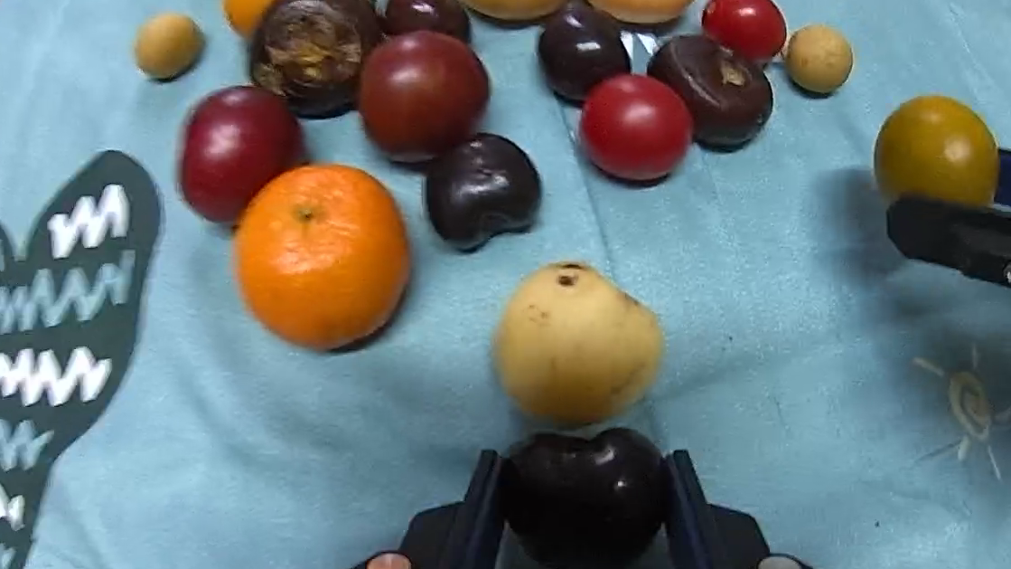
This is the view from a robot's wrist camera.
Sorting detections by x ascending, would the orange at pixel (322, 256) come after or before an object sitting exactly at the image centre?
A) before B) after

A

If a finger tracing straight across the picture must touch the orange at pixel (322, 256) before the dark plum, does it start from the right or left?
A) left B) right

A

